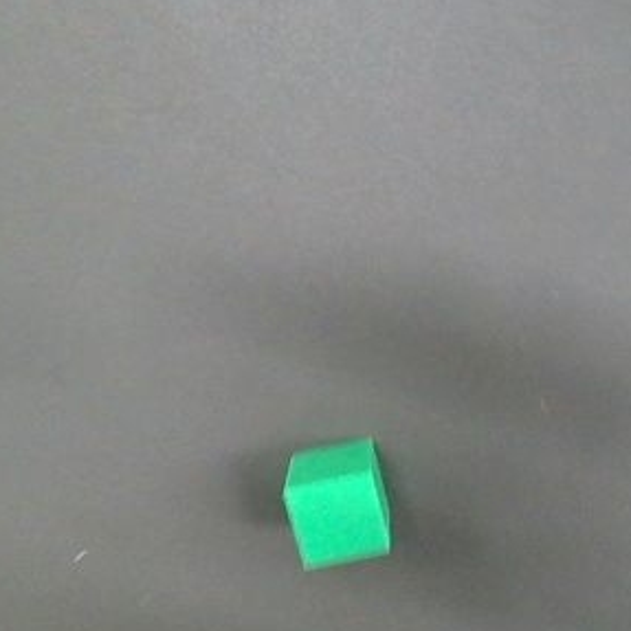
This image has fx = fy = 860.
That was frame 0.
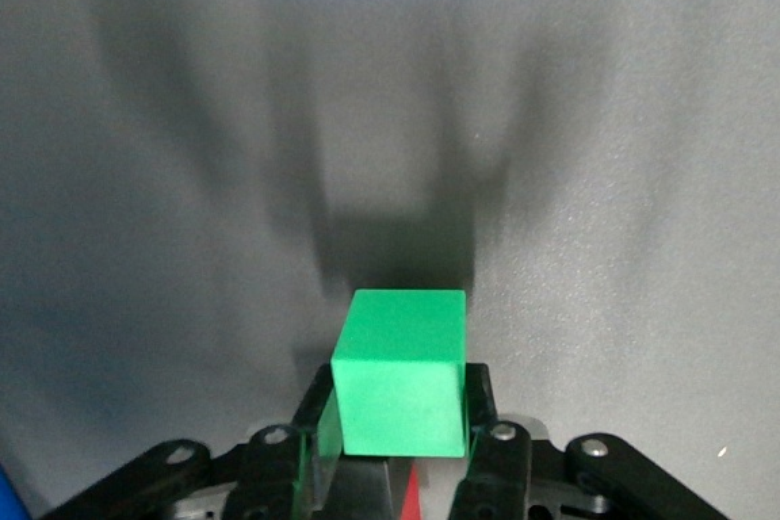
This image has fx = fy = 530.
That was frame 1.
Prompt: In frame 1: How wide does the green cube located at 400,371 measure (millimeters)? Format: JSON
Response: {"answer_mm": 35}

